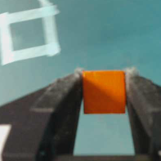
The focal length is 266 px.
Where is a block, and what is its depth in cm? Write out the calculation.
Pixel: (104, 92)
Edges: (103, 70), (104, 113)
Size in the image = √((104 - 103)² + (113 - 70)²) = 43 px
Actual size ≈ 2.4 cm
Depth = focal length × actual size / size in the image = 266 × 2.4 / 43 = 14.8 cm
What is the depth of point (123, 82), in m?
0.149
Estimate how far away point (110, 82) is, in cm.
14.9
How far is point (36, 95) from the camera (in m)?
0.106
